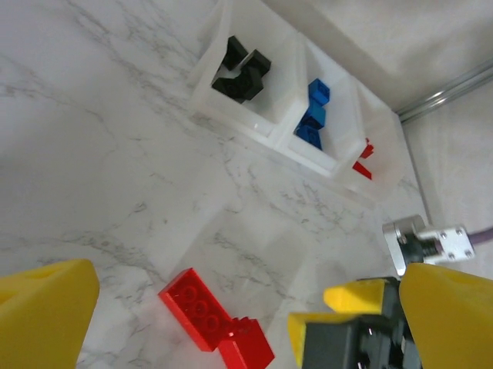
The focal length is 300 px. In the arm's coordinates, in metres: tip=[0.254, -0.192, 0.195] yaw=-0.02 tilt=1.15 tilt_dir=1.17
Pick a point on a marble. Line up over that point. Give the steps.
Marble: pixel (119, 181)
Going straight down, the gripper lands at: (92, 313)
Error right in the picture ≈ -0.003 m
Error up in the picture ≈ 0.111 m
Picture right, in the arm's axes = (cos(yaw), sin(yaw)) = (cos(-0.02), sin(-0.02)) = (1.000, -0.020)
Picture up, in the arm's axes = (-sin(yaw), cos(yaw)) = (0.020, 1.000)
Move = error right · picture right + error up · picture up = -0.003 · (1.000, -0.020) + 0.111 · (0.020, 1.000) = (-0.001, 0.111) m
Target = tip + move = (0.254, -0.192) + (-0.001, 0.111) = (0.253, -0.081) m
Length of the move = √((-0.001)² + 0.111²) = 0.111 m
Lined up already (within 0.02 m)? 0.111 ≥ 0.02, so no
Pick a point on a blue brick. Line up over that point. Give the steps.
Blue brick: pixel (319, 91)
Going straight down, the gripper lands at: (92, 313)
Error right in the picture ≈ 0.244 m
Error up in the picture ≈ 0.336 m
Picture right, in the arm's axes = (cos(yaw), sin(yaw)) = (cos(-0.02), sin(-0.02)) = (1.000, -0.020)
Picture up, in the arm's axes = (-sin(yaw), cos(yaw)) = (0.020, 1.000)
Move = error right · picture right + error up · picture up = 0.244 · (1.000, -0.020) + 0.336 · (0.020, 1.000) = (0.251, 0.331) m
Target = tip + move = (0.254, -0.192) + (0.251, 0.331) = (0.505, 0.139) m
Length of the move = √(0.251² + 0.331²) = 0.415 m
Lined up already (within 0.02 m)? 0.415 ≥ 0.02, so no
